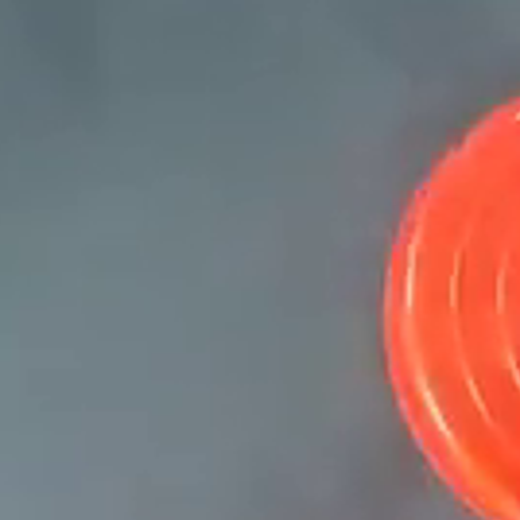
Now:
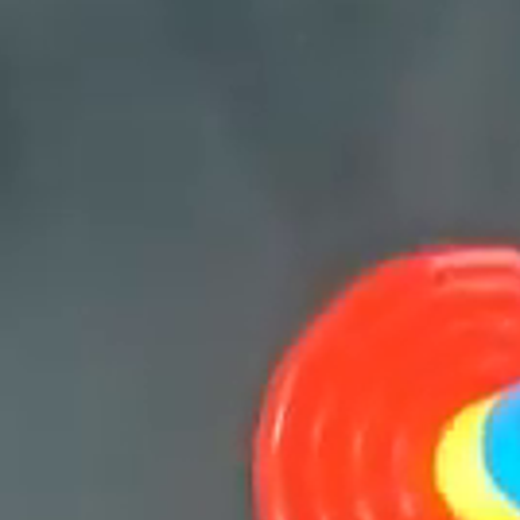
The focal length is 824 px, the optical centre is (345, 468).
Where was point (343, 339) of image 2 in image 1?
[467, 186]
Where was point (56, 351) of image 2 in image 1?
[154, 232]
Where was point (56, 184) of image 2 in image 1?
[134, 62]
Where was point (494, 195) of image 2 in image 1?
out of view
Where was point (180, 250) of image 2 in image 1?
[277, 113]
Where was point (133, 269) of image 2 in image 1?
[229, 138]
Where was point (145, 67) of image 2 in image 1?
out of view
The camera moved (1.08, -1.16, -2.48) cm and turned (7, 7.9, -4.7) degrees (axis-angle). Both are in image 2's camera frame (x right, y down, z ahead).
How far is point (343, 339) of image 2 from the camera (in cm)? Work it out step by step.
Match in image 1: (467, 186)
Lens distortion: too large to triangulate
Depth ≈ 29.4 cm
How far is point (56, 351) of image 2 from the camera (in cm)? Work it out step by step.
Match in image 1: (154, 232)
Lens distortion: too large to triangulate
Depth ≈ 30.2 cm
